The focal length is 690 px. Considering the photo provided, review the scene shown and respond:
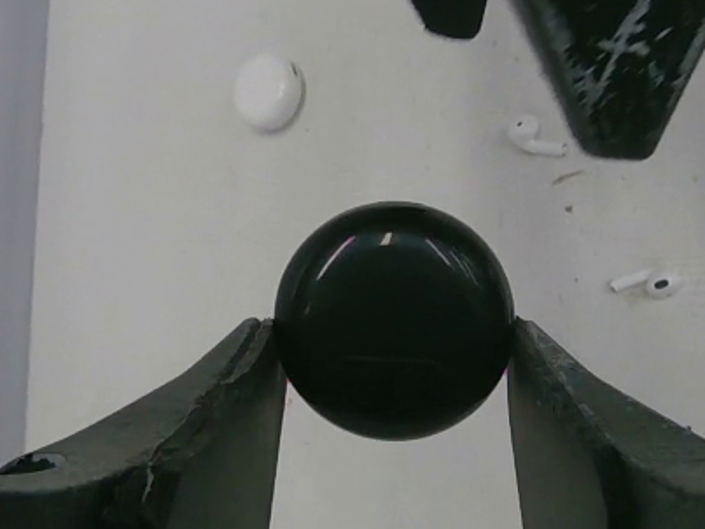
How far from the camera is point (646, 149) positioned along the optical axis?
0.336 ft

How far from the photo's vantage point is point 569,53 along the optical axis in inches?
3.55

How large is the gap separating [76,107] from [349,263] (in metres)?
0.523

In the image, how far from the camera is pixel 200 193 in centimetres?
49.0

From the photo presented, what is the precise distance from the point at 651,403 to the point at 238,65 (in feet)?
1.113

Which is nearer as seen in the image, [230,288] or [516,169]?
[516,169]

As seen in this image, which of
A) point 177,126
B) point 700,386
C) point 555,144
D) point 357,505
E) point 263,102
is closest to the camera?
point 700,386

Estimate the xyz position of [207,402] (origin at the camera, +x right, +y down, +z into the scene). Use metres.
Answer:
(-0.020, 0.020, 0.099)

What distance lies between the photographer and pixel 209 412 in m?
0.096

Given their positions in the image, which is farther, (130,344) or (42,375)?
(42,375)

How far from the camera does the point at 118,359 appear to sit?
0.531 metres

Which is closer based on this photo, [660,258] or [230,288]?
[660,258]

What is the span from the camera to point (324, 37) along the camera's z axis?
0.434 meters

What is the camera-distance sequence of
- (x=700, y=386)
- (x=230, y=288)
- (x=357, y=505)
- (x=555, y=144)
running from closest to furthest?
(x=700, y=386)
(x=555, y=144)
(x=357, y=505)
(x=230, y=288)

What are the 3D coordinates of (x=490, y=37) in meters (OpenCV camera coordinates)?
(0.075, -0.123, 0.367)

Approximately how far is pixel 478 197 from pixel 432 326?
243 mm

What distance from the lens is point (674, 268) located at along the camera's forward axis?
0.306m

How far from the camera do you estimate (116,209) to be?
21.39 inches

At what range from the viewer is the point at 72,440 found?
8.8cm

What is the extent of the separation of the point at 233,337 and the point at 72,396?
1.571ft

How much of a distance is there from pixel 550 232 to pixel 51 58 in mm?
479

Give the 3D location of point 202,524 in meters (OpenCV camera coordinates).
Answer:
(-0.020, 0.034, 0.092)
